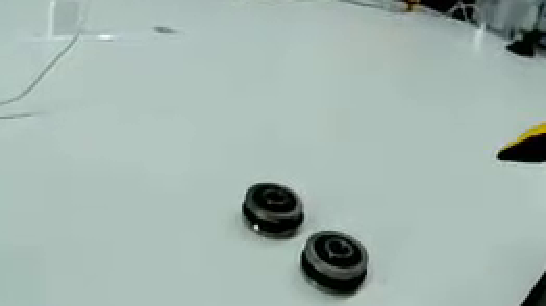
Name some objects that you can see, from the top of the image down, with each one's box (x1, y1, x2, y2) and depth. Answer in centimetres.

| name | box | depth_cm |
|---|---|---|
| black round roller | [242, 183, 304, 237] | 29.6 |
| black round roller | [300, 231, 369, 294] | 26.4 |

